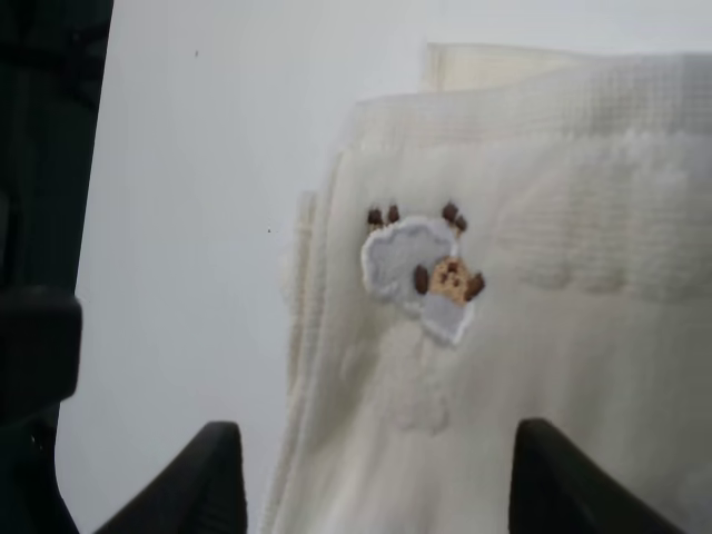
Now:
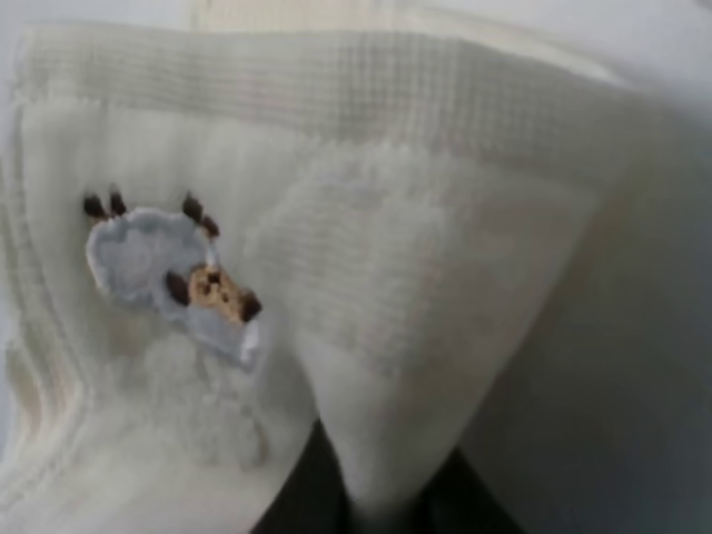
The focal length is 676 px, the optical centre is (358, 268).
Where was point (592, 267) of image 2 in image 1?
out of view
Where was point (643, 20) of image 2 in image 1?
out of view
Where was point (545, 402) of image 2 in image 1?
out of view
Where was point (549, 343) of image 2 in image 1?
out of view
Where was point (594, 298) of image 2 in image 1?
out of view
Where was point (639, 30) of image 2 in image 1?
out of view
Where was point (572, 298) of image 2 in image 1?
out of view
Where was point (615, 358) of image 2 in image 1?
out of view
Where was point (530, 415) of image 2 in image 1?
out of view
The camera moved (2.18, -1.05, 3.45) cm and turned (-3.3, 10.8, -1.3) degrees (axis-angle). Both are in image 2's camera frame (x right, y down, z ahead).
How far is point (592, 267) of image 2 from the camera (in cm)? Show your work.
Match in image 1: out of view, so can't triangulate
Estimated depth: about 9.3 cm
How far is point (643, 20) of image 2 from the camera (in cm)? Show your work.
Match in image 1: out of view, so can't triangulate
Estimated depth: about 8.6 cm
